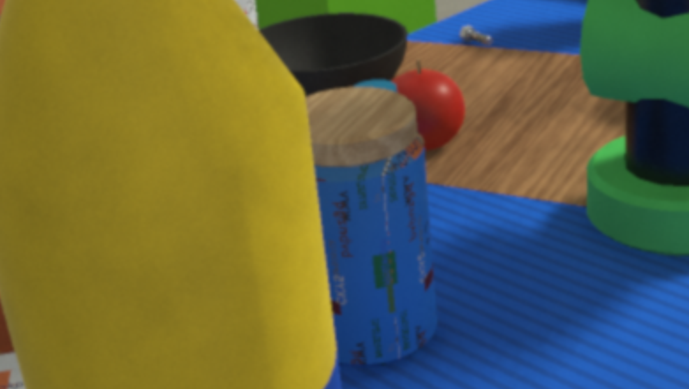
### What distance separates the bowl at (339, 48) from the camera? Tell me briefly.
It's about 942 millimeters away.

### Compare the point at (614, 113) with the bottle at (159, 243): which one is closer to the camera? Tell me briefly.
The bottle at (159, 243) is closer.

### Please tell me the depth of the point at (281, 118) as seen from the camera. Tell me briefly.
About 271 millimeters.

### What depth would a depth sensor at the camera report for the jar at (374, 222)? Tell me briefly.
The depth is 532 millimeters.

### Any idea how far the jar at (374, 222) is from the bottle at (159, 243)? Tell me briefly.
Just about 281 millimeters.

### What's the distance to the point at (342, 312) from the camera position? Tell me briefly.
About 556 millimeters.

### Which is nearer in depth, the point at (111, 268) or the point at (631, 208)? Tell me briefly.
That's the point at (111, 268).

